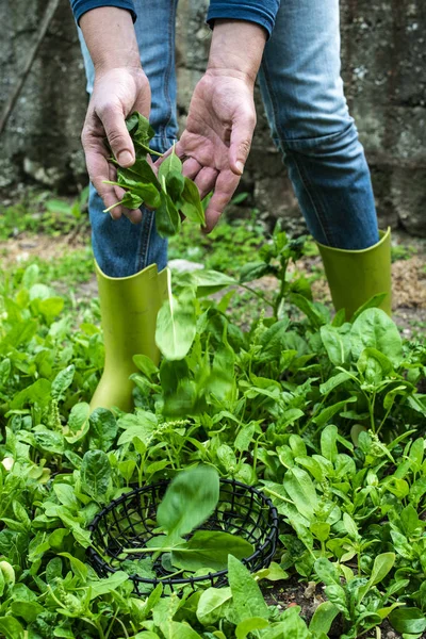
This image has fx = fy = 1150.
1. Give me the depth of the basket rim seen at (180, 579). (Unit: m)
That's 1.377 metres.
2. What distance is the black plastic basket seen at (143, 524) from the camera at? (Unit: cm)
It's 159.1 centimetres away.
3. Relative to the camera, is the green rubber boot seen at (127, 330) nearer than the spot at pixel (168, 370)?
nope
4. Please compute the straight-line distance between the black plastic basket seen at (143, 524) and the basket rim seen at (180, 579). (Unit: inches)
I get 8.8 inches.
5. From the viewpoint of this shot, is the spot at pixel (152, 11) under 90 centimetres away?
nope
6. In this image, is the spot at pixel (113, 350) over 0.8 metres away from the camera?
yep
